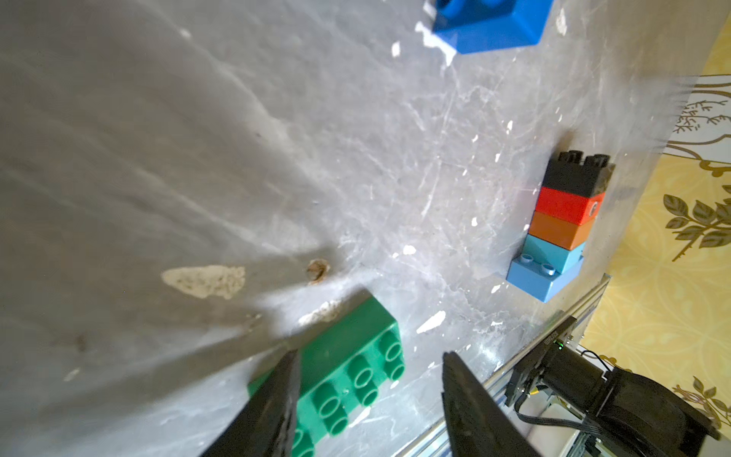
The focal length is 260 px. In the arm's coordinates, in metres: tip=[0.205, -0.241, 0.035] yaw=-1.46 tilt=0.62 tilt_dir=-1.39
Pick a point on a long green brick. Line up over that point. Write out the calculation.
Long green brick: pixel (347, 368)
Spot straight below the gripper: (346, 338)
Gap right in the picture ~ -0.003 m
Gap up in the picture ~ -0.010 m
Picture right, in the arm's axes = (cos(yaw), sin(yaw)) = (cos(-1.46), sin(-1.46)) = (0.111, -0.994)
Picture up, in the arm's axes = (-sin(yaw), cos(yaw)) = (0.994, 0.111)
Move = gap right * picture right + gap up * picture up = -0.003 * (0.111, -0.994) + (-0.010) * (0.994, 0.111) = (-0.010, 0.002) m
Goal = tip + move = (0.205, -0.241) + (-0.010, 0.002) = (0.195, -0.239) m
Distance to move = sqrt((-0.010)**2 + 0.002**2) = 0.010 m
Lined up before moving (within 0.02 m)? 0.010 < 0.02, so yes
